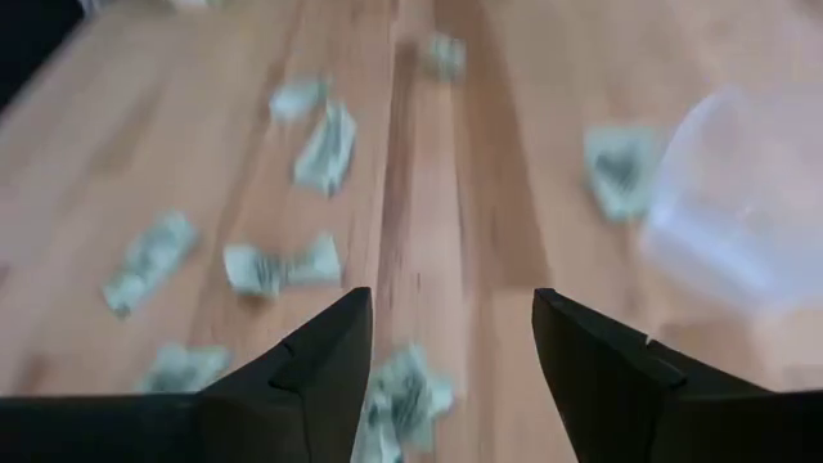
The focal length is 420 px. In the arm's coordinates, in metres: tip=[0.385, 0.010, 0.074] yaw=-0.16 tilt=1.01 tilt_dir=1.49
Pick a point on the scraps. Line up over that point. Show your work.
Scraps: pixel (325, 147)
Going straight down, the gripper lands at: (467, 396)
Error right in the picture ~ -0.082 m
Error up in the picture ~ 0.161 m
Picture right, in the arm's axes = (cos(yaw), sin(yaw)) = (cos(-0.16), sin(-0.16)) = (0.987, -0.159)
Picture up, in the arm's axes = (-sin(yaw), cos(yaw)) = (0.159, 0.987)
Move = error right * picture right + error up * picture up = -0.082 * (0.987, -0.159) + 0.161 * (0.159, 0.987) = (-0.055, 0.172) m
New position = tip + move = (0.385, 0.010) + (-0.055, 0.172) = (0.330, 0.182) m
Distance to move = sqrt((-0.055)**2 + 0.172**2) = 0.181 m
Lined up before the move (within 0.02 m)? 0.181 >= 0.02, so no
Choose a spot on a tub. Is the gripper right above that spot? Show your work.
Tub: pixel (745, 193)
Going straight down, the gripper lands at: (467, 396)
Error right in the picture ~ 0.153 m
Error up in the picture ~ 0.098 m
Picture right, in the arm's axes = (cos(yaw), sin(yaw)) = (cos(-0.16), sin(-0.16)) = (0.987, -0.159)
Picture up, in the arm's axes = (-sin(yaw), cos(yaw)) = (0.159, 0.987)
Move = error right * picture right + error up * picture up = 0.153 * (0.987, -0.159) + 0.098 * (0.159, 0.987) = (0.167, 0.072) m
New position = tip + move = (0.385, 0.010) + (0.167, 0.072) = (0.552, 0.082) m
Distance to move = sqrt(0.167**2 + 0.072**2) = 0.182 m
Lined up (within 0.02 m)? 0.182 >= 0.02, so no
